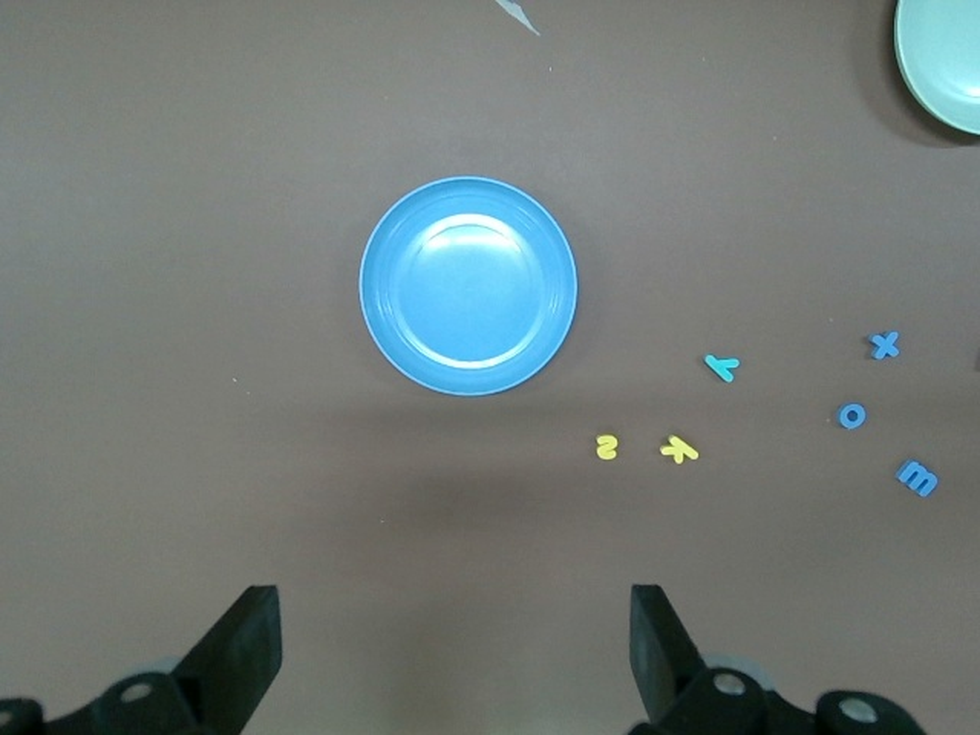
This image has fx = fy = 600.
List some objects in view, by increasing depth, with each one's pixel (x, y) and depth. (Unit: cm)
- blue plate: [469, 285]; 55.6 cm
- blue letter: [852, 415]; 57.8 cm
- yellow letter: [607, 446]; 58.4 cm
- blue letter: [914, 475]; 58.6 cm

